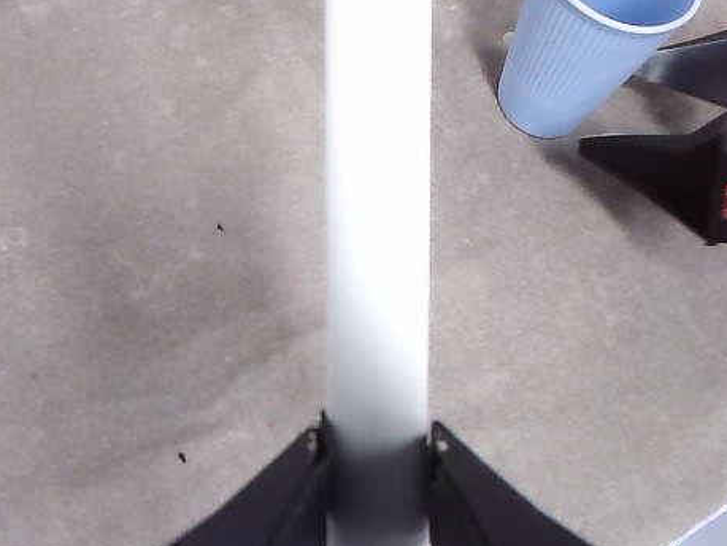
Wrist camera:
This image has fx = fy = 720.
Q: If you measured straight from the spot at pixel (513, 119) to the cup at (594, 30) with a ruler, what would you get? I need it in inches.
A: 3.7 inches
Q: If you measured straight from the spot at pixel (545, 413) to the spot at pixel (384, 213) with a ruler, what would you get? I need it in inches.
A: 11.1 inches
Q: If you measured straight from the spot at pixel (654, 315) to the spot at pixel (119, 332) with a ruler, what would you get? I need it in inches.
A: 11.3 inches
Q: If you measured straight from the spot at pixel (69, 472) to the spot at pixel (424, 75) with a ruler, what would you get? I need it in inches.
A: 10.9 inches
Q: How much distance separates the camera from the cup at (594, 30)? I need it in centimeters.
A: 35.0 centimeters
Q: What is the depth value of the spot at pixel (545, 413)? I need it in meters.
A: 0.370 meters
